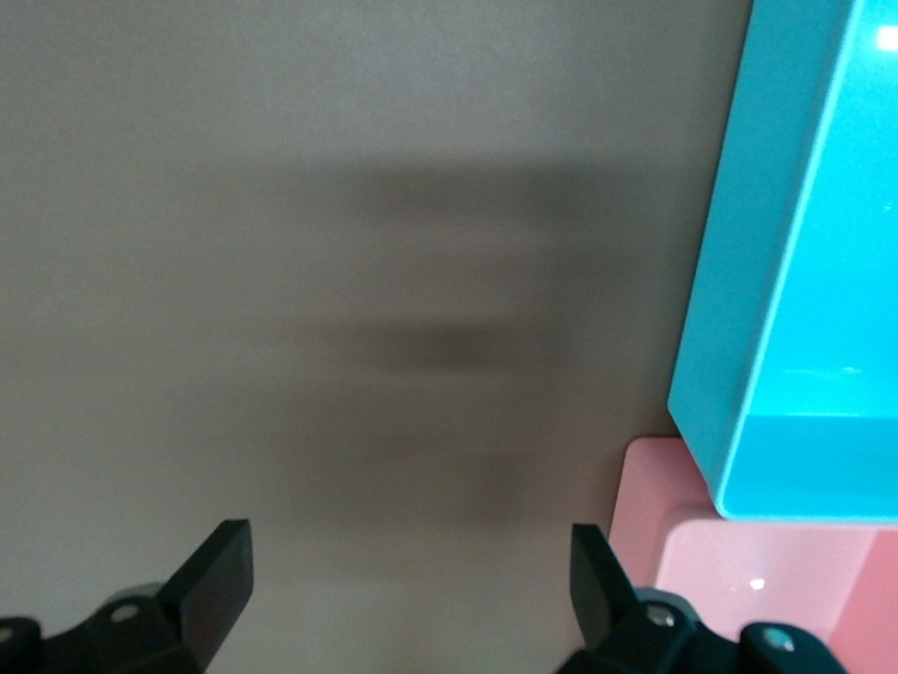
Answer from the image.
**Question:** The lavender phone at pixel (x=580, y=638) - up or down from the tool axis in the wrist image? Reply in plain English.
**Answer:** No lavender phone in view, so I can't say.

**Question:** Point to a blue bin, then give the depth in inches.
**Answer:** (x=766, y=280), 10.4 in

